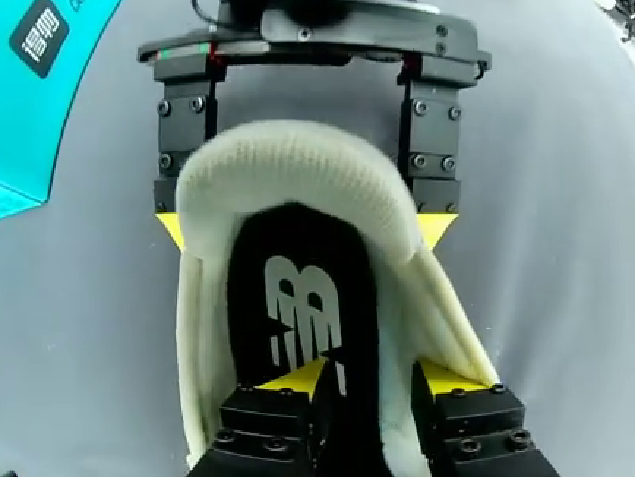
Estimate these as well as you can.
quick check: the black insole located at (291,302) or the surface at (542,378) closer to cam?

The black insole located at (291,302) is closest.

From this vantage point, how far off is the surface at (622,167)? No need to be exact.

Depth: 174 mm.

What depth does the camera see the surface at (305,274) at? No need to be exact.

Estimated at 122 mm.

which one is more distant the surface at (612,404) or the surface at (280,56)

I'd go with the surface at (612,404).

Estimate how far from the lens the surface at (508,255) is. No need to be exact.

It's 160 mm away.

What is the depth value of the surface at (209,392)? No need to be exact.

Close to 88 mm.

